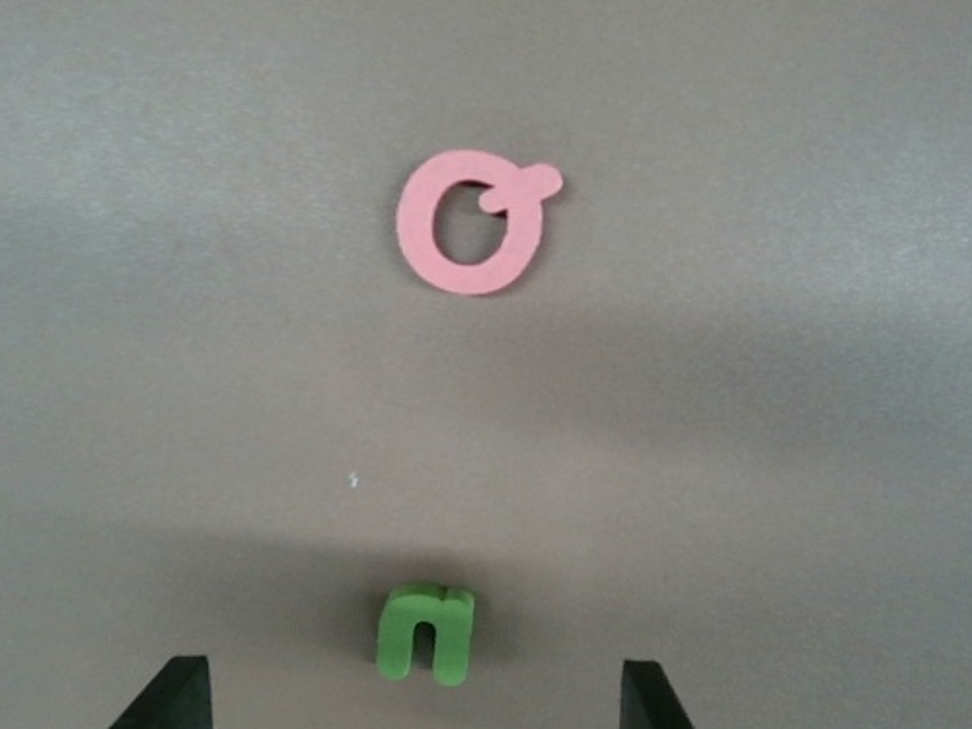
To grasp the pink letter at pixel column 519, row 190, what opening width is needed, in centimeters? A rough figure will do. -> Approximately 3 centimeters.
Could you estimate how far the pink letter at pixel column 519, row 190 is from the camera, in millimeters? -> Its depth is about 169 millimeters.
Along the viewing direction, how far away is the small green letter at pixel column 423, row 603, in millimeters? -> It's 190 millimeters away.
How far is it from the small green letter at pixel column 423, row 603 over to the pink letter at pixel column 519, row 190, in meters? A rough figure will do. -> Around 0.10 meters.
